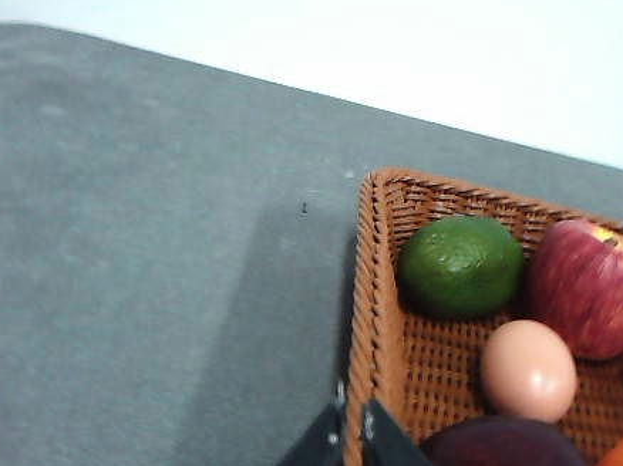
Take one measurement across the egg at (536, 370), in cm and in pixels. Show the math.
Physical span ≈ 4.4 cm
Opposite edges: (480, 360), (577, 378)
Apparent span = √((577 - 480)² + (378 - 360)²) = 99 px
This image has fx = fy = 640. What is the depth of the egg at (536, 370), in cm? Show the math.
Distance = focal length × physical span / apparent span = 640 × 4.4 / 99 = 28.4 cm
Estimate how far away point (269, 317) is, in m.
0.355
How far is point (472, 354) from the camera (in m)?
0.354
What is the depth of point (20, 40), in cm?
63.5
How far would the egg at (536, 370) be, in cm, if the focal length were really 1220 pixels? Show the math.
Distance = focal length × physical span / apparent span = 1220 × 4.4 / 99 = 54.2 cm
